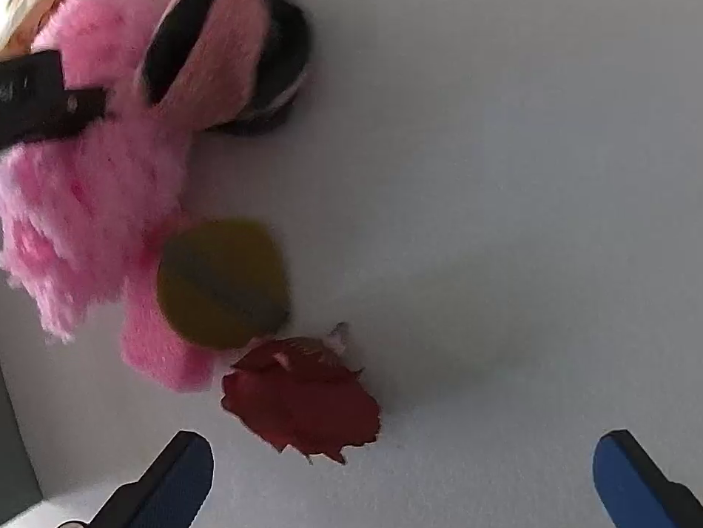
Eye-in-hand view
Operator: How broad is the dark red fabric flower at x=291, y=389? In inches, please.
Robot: The real-world width of the dark red fabric flower at x=291, y=389 is close to 2.0 in.
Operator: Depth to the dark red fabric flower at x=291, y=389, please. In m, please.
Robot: The depth of the dark red fabric flower at x=291, y=389 is 0.151 m.
